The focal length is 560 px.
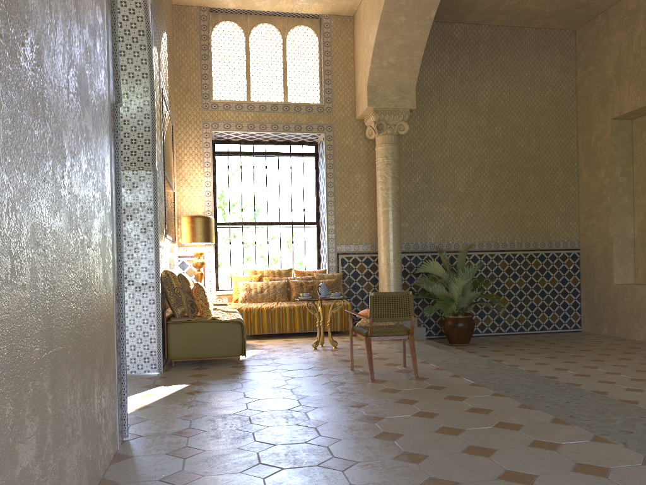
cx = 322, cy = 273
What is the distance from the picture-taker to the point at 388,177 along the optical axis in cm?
1351

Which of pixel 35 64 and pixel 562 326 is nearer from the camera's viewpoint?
pixel 35 64

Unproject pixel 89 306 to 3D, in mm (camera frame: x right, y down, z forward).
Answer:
(-1646, 231, 3933)

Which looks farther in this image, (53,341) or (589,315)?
(589,315)

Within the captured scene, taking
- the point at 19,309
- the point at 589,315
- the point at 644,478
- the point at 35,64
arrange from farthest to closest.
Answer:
the point at 589,315 > the point at 644,478 > the point at 35,64 > the point at 19,309

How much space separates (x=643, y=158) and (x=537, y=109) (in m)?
2.99

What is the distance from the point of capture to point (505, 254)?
49.5 ft

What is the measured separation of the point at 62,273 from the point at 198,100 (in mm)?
11213

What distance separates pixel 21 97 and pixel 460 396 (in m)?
5.48

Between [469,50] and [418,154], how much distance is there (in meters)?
3.16

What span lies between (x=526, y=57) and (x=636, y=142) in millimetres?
3660

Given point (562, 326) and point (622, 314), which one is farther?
point (562, 326)

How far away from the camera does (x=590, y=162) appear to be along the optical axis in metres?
15.0

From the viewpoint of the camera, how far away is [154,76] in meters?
8.43

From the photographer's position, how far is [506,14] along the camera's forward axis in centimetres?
1437

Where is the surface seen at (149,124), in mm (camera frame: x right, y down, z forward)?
(-2643, -2281, 8524)

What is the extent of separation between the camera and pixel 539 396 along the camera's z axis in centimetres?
650

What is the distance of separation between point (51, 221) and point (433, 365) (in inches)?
263

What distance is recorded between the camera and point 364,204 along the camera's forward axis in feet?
47.1

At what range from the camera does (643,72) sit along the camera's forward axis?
1308 cm

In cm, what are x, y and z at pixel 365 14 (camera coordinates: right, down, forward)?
(100, -611, 1317)

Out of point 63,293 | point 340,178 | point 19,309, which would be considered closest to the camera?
point 19,309

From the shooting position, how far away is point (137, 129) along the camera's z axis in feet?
27.8
